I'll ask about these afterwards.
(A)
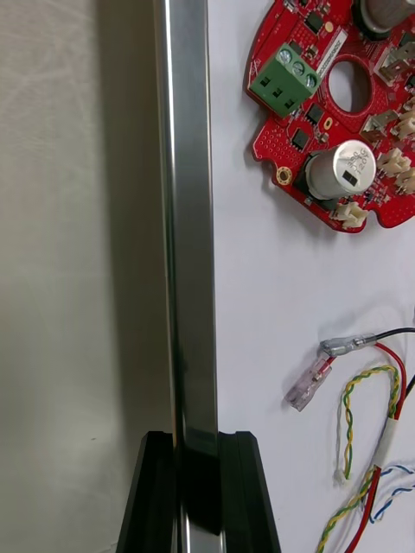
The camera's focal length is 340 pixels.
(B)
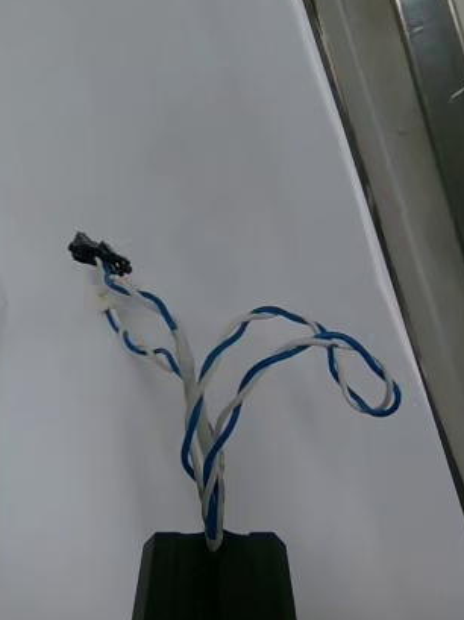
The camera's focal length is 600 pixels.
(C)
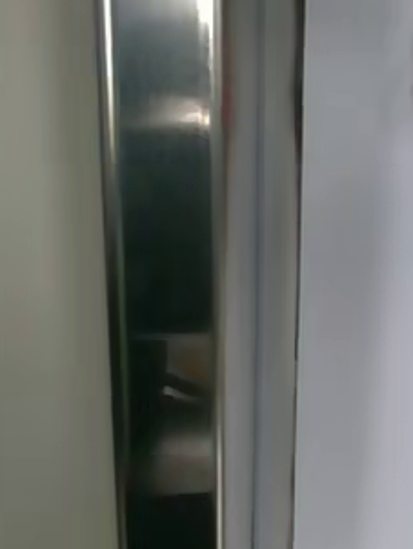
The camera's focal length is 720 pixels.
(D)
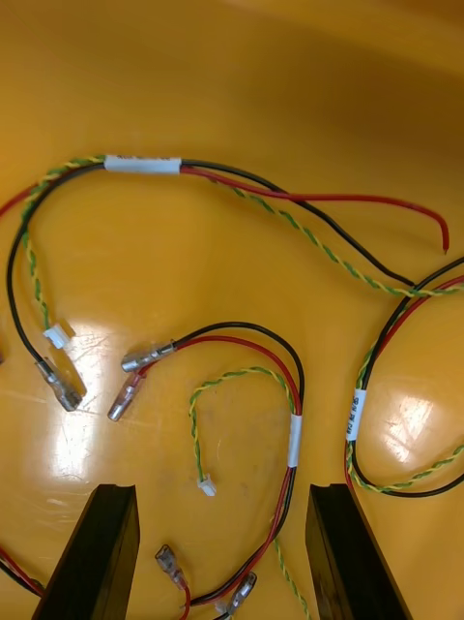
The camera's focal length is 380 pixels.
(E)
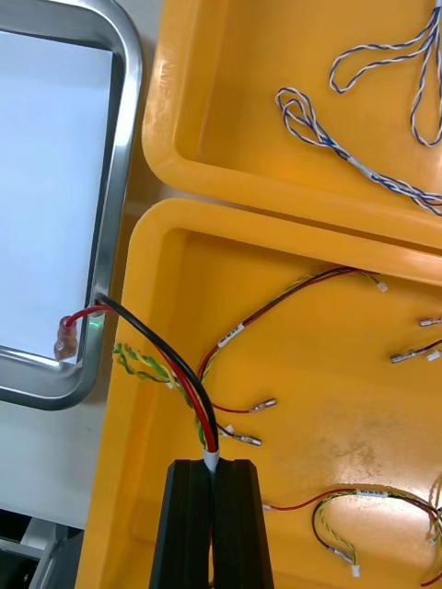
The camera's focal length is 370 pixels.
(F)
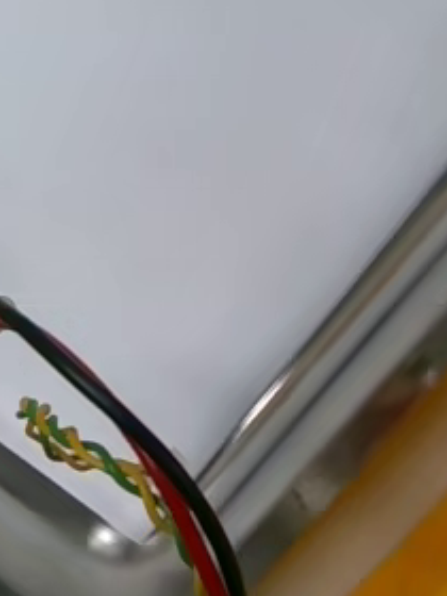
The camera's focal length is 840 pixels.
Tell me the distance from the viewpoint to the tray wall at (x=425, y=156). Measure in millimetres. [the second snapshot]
approx. 123 mm
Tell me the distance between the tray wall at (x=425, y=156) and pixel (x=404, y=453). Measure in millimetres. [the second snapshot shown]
approx. 80 mm
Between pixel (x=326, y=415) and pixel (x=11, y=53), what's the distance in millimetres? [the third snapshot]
approx. 64 mm
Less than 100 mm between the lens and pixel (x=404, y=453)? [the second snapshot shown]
no
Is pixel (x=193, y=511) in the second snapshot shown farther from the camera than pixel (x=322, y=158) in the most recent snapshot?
no
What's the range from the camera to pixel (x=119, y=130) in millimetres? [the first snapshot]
approx. 100 mm
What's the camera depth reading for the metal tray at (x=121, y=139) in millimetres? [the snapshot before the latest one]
approx. 208 mm
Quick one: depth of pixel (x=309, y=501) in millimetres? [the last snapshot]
approx. 206 mm
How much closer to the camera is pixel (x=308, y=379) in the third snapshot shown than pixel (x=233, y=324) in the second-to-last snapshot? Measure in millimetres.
157 mm
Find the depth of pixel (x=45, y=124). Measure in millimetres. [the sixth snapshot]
approx. 218 mm
